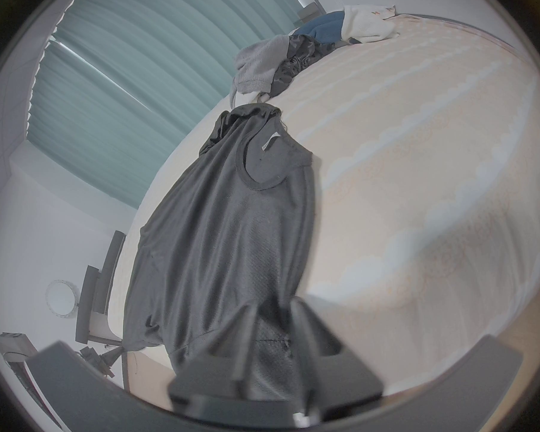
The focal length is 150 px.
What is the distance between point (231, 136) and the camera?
0.281 m

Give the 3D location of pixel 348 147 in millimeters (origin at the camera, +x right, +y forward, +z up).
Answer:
(69, 122, 61)

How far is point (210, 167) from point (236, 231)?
6.55 inches

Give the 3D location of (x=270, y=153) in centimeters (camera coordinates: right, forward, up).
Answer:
(0.0, 20.7, 8.6)

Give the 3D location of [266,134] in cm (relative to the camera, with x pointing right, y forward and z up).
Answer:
(-0.5, 23.1, 13.0)

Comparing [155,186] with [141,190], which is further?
[141,190]

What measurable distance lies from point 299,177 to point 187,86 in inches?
66.34

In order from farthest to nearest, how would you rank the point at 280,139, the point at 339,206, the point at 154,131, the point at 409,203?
the point at 154,131, the point at 280,139, the point at 339,206, the point at 409,203

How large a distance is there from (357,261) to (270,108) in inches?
10.60

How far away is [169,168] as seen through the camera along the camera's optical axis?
0.755 metres

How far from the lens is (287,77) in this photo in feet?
0.912

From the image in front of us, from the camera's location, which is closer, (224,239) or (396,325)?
(396,325)

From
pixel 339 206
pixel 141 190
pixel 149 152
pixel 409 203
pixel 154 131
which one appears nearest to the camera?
pixel 409 203

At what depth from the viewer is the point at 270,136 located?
21.7 cm

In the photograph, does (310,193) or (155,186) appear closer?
(310,193)

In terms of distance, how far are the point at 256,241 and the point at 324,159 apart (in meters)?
0.099

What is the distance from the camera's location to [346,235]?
9.2cm

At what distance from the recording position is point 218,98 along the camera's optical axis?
122.7 cm

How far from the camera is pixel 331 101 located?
168mm

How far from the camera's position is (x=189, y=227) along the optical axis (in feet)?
0.779

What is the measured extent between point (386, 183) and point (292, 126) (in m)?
0.147

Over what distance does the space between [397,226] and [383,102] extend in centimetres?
14.0

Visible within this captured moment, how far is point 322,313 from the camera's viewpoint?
0.080m
